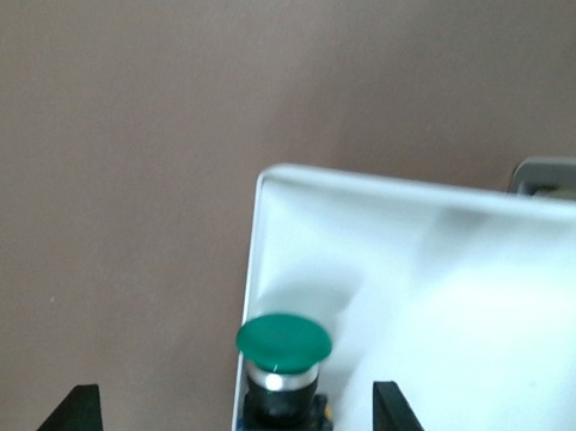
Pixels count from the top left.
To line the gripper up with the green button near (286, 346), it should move 1.9 centimetres to the right and 0.4 centimetres up.
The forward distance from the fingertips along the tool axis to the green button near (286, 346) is 3.1 centimetres.
